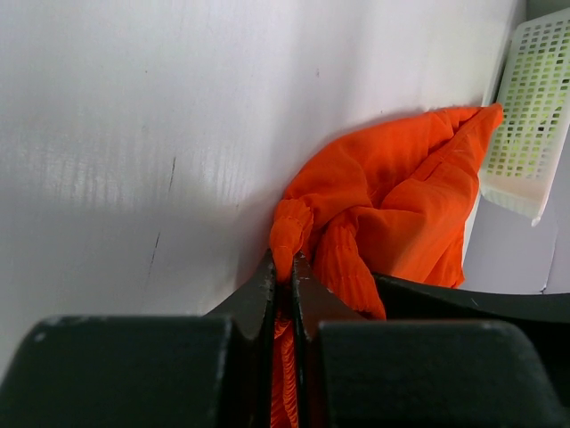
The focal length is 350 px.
Operator: Is the orange fabric seen at (404, 216) positioned less than 7.2 inches from the arm's fingertips?
Robot: Yes
